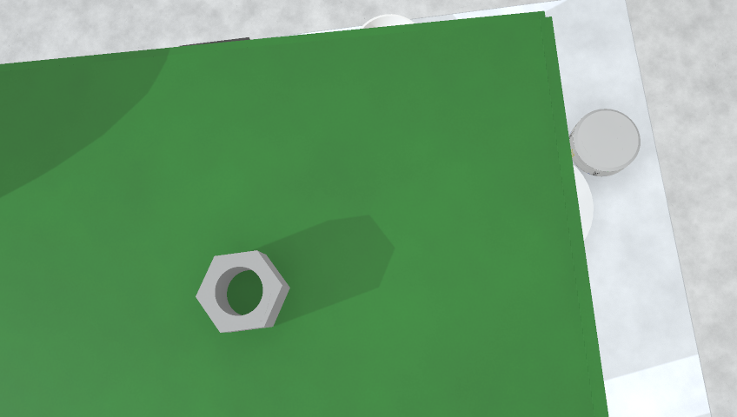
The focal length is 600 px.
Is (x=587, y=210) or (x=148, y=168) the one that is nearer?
(x=148, y=168)

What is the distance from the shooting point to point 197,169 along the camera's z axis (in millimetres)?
280

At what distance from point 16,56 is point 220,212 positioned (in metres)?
1.82

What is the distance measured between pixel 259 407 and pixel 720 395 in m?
1.55

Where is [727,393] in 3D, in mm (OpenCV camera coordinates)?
(875, 452, 1457)

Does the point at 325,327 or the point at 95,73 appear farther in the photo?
the point at 95,73

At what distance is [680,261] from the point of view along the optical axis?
1523mm

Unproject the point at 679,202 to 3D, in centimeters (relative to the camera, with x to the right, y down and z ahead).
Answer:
(80.5, -1.5, 155.1)

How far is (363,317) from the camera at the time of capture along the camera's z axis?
26.2 centimetres

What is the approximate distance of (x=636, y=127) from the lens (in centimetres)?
77.7

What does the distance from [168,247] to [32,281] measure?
0.212 ft

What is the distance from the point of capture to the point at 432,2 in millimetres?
1703

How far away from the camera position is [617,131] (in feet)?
2.54

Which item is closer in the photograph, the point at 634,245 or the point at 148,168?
the point at 148,168

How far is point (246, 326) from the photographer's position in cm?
24.7

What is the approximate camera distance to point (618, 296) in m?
0.77

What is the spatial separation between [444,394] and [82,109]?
0.21m
